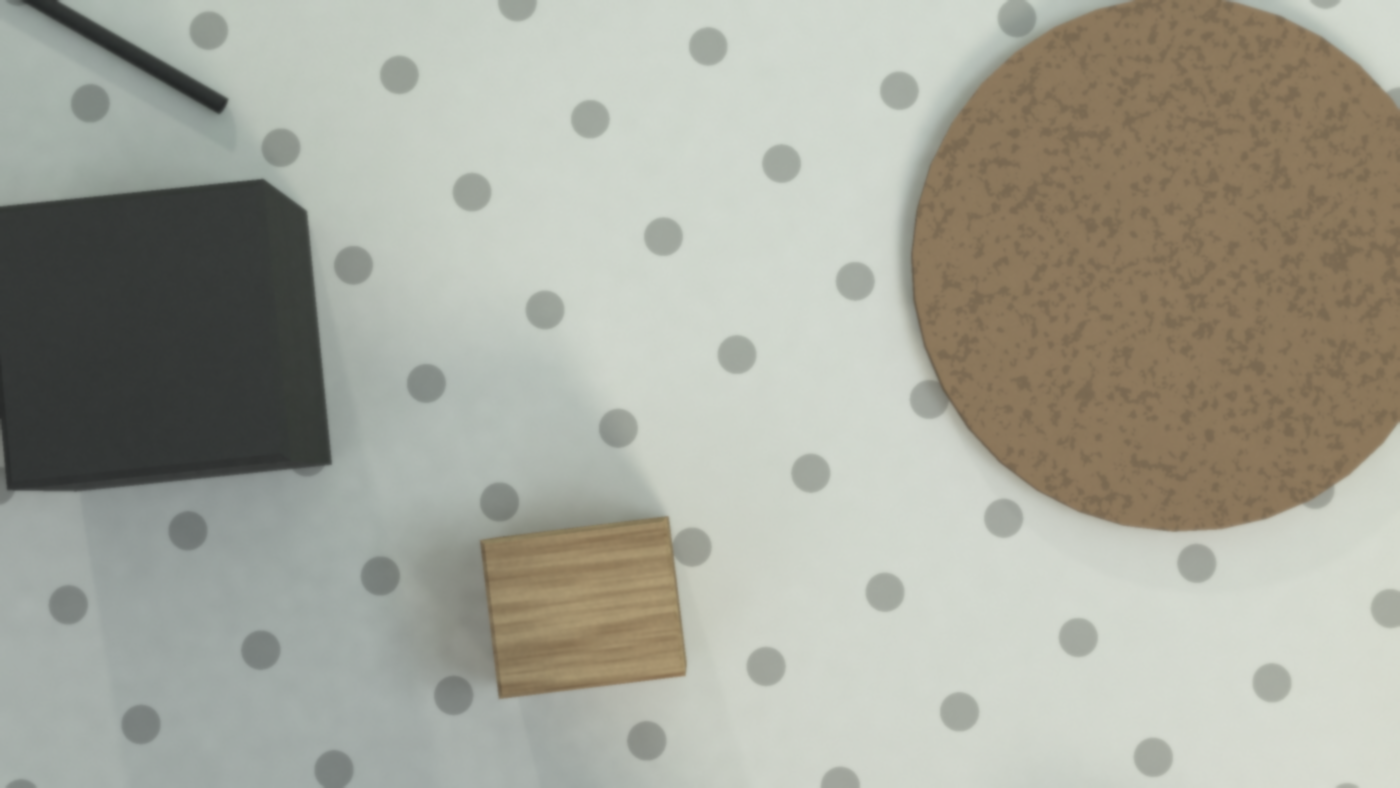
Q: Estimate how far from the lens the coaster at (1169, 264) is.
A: 389 millimetres
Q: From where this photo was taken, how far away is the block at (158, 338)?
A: 351 millimetres
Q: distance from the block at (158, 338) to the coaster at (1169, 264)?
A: 160 millimetres
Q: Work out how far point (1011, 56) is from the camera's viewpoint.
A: 390 millimetres
